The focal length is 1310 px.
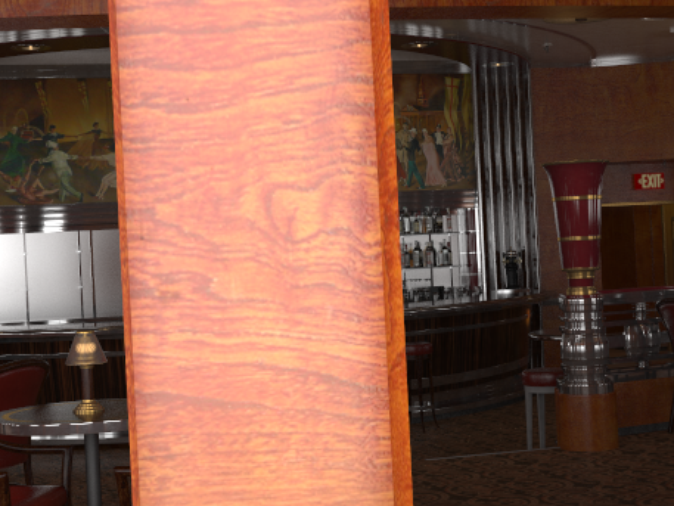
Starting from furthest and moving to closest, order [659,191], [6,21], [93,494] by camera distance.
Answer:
[659,191] > [6,21] > [93,494]

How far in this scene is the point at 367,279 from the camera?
217 centimetres

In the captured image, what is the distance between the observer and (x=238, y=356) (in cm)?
215

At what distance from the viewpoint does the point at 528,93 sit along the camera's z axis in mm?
14795

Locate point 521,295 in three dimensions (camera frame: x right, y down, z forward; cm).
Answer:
(185, 43, 1314)

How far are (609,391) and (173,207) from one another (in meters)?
5.58

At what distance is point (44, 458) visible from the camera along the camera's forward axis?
35.4 feet

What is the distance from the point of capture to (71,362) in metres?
4.08

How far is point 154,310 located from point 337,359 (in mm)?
311

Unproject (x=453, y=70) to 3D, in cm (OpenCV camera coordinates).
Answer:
(132, -208, 1484)

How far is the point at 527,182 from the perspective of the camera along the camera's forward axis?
48.6 feet

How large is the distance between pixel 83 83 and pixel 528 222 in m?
5.16

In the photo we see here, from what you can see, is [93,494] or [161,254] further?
[93,494]

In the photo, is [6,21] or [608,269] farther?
[608,269]

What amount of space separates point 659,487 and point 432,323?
599 cm

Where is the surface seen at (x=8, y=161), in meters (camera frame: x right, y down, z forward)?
(-3.43, -0.95, 13.62)

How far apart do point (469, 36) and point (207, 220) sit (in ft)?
35.5

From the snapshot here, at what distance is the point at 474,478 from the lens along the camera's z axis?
21.7ft

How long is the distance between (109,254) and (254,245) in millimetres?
12156

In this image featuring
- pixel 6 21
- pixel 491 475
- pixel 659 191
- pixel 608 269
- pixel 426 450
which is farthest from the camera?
pixel 608 269

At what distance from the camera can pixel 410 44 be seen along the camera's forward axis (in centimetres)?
1263

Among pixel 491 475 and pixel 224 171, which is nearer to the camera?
pixel 224 171

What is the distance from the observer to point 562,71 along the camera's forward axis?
14.9 m
